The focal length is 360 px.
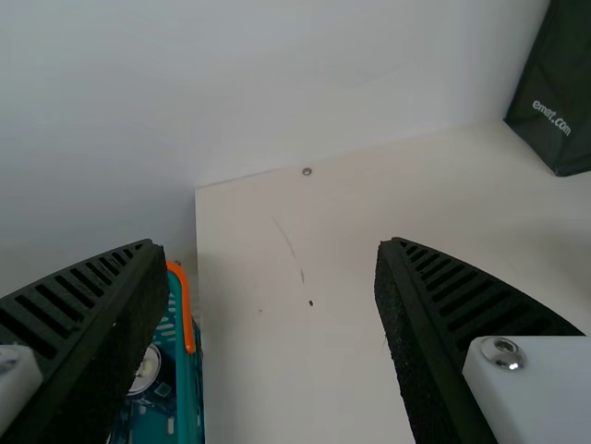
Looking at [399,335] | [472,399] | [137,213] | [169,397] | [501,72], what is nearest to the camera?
[472,399]

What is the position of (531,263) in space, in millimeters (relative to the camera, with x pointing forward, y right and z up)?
(402, 265, -52)

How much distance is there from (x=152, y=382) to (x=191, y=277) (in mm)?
255

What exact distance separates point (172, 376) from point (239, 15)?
0.394m

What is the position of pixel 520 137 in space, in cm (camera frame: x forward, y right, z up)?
(52.0, 32.7, 11.5)

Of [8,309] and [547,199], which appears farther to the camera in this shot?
[547,199]

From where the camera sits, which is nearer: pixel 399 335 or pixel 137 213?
pixel 399 335

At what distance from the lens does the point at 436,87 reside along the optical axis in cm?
48.9

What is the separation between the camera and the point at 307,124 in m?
0.496

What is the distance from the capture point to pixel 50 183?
0.489 m

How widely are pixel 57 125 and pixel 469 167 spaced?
1.753ft

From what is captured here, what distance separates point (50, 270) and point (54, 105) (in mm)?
338

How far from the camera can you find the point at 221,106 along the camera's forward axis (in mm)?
453

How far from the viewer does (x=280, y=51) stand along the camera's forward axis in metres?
0.413

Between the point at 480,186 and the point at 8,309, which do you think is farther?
the point at 480,186

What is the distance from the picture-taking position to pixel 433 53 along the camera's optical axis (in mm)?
450

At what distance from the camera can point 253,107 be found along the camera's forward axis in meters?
0.462

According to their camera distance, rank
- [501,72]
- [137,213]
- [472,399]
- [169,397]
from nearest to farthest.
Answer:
1. [472,399]
2. [169,397]
3. [501,72]
4. [137,213]

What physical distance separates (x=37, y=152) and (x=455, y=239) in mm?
532

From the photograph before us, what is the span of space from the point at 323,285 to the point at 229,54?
0.285m

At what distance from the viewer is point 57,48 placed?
0.368 m

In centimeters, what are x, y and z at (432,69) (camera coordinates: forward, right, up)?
(46.7, 17.9, 19.1)

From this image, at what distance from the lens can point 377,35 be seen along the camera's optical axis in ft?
1.379
